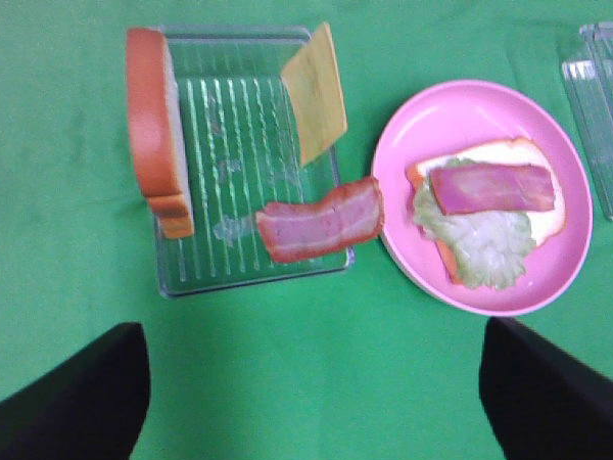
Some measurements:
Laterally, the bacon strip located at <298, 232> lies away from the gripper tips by 0.8 cm left.
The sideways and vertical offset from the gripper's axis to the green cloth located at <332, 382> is 1.7 cm right and 17.8 cm down.
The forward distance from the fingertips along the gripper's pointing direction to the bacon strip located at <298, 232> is 25.6 cm.
